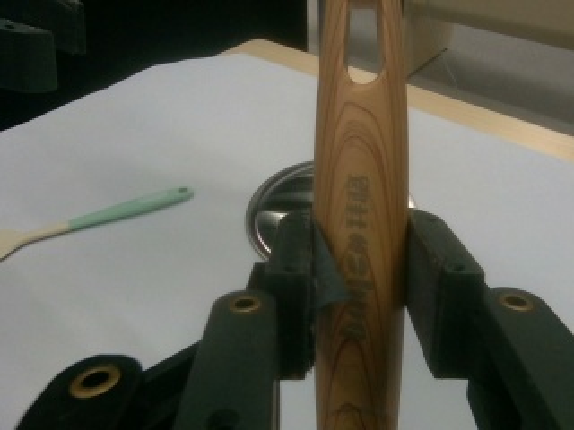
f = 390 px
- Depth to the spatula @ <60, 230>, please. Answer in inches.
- approx. 13.6 in
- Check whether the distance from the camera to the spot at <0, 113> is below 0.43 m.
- no
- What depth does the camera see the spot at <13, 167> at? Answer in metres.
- approx. 0.413 m
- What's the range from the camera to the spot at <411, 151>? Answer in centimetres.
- approx. 39.7 cm
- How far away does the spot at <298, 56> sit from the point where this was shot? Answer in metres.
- approx. 0.607 m
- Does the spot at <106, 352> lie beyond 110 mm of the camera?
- yes
